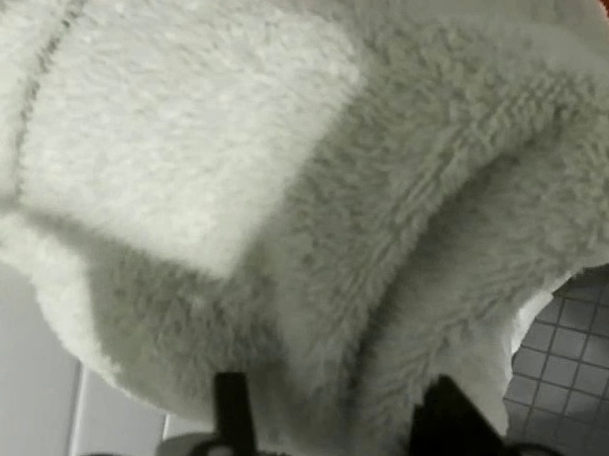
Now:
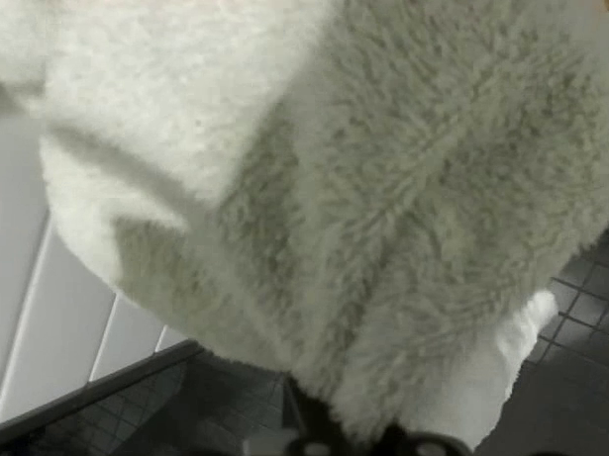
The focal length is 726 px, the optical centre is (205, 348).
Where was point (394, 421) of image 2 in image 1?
moved
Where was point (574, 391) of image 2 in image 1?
out of view
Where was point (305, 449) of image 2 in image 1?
on the gripper
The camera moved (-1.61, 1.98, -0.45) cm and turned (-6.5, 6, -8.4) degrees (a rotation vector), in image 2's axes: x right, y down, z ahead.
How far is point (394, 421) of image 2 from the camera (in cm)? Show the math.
Match in image 1: it moved, so can't triangulate
Estimated depth ≈ 14.0 cm
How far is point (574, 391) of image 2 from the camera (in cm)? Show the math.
Match in image 1: out of view, so can't triangulate
Estimated depth ≈ 137.0 cm
